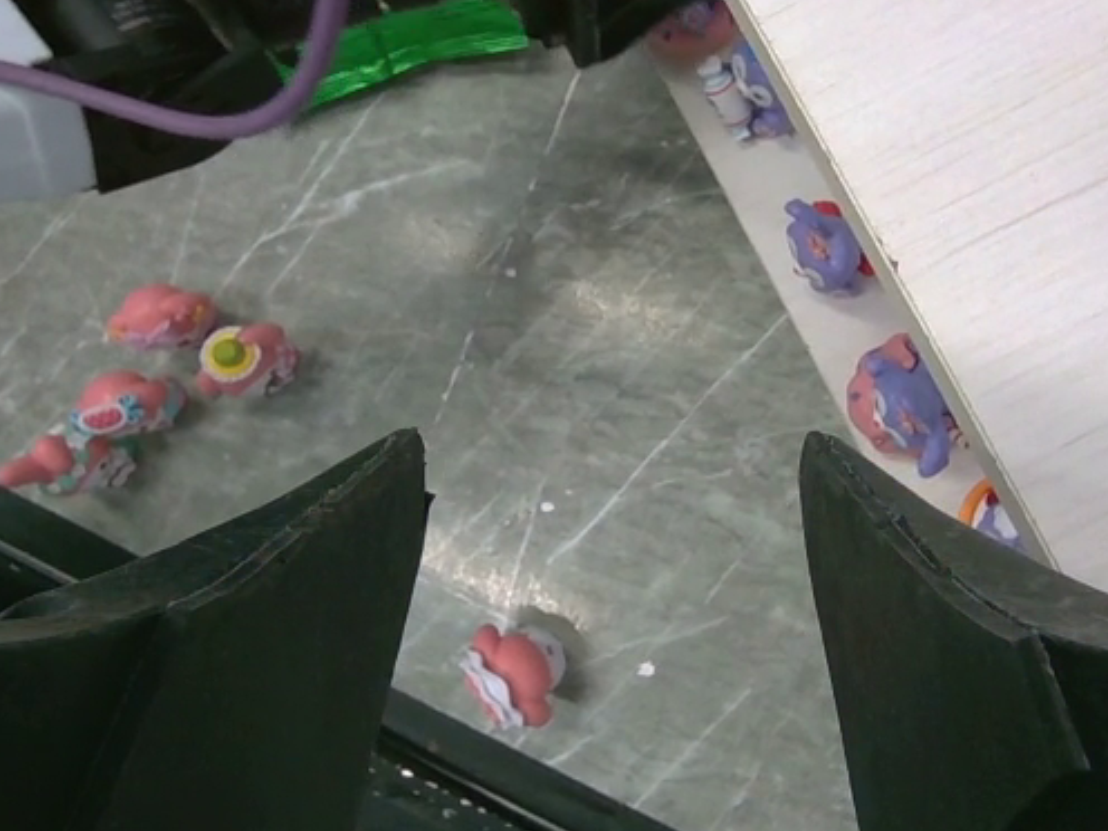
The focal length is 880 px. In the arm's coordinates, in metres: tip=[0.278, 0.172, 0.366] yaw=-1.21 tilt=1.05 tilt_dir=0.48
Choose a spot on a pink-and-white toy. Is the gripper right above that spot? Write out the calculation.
Pink-and-white toy: pixel (514, 669)
Going straight down, the gripper lands at: (763, 481)
Gap right in the image ~ -0.124 m
Gap up in the image ~ -0.097 m
Image right, in the arm's axes = (cos(yaw), sin(yaw)) = (cos(-1.21), sin(-1.21)) = (0.353, -0.936)
Image up, in the arm's axes = (-sin(yaw), cos(yaw)) = (0.936, 0.353)
Move = gap right * image right + gap up * image up = -0.124 * (0.353, -0.936) + (-0.097) * (0.936, 0.353) = (-0.135, 0.082) m
Target = tip + move = (0.278, 0.172) + (-0.135, 0.082) = (0.143, 0.254) m
Distance to move = sqrt((-0.135)**2 + 0.082**2) = 0.158 m
Lined up (within 0.02 m)? 0.158 >= 0.02, so no
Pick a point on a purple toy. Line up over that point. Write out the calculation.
Purple toy: pixel (896, 400)
Going straight down, the gripper lands at: (763, 481)
Gap right in the image ~ 0.065 m
Gap up in the image ~ 0.032 m
Image right, in the arm's axes = (cos(yaw), sin(yaw)) = (cos(-1.21), sin(-1.21)) = (0.353, -0.936)
Image up, in the arm's axes = (-sin(yaw), cos(yaw)) = (0.936, 0.353)
Move = gap right * image right + gap up * image up = 0.065 * (0.353, -0.936) + 0.032 * (0.936, 0.353) = (0.053, -0.050) m
Target = tip + move = (0.278, 0.172) + (0.053, -0.050) = (0.331, 0.122) m
Distance to move = sqrt(0.053**2 + (-0.050)**2) = 0.073 m
Already lined up (within 0.02 m)? 0.073 >= 0.02, so no
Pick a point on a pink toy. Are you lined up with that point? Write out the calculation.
Pink toy: pixel (251, 360)
Going straight down, the gripper lands at: (763, 481)
Gap right in the image ~ -0.289 m
Gap up in the image ~ 0.066 m
Image right, in the arm's axes = (cos(yaw), sin(yaw)) = (cos(-1.21), sin(-1.21)) = (0.353, -0.936)
Image up, in the arm's axes = (-sin(yaw), cos(yaw)) = (0.936, 0.353)
Move = gap right * image right + gap up * image up = -0.289 * (0.353, -0.936) + 0.066 * (0.936, 0.353) = (-0.040, 0.294) m
Target = tip + move = (0.278, 0.172) + (-0.040, 0.294) = (0.238, 0.466) m
Distance to move = sqrt((-0.040)**2 + 0.294**2) = 0.297 m
Lined up (within 0.02 m)? 0.297 >= 0.02, so no
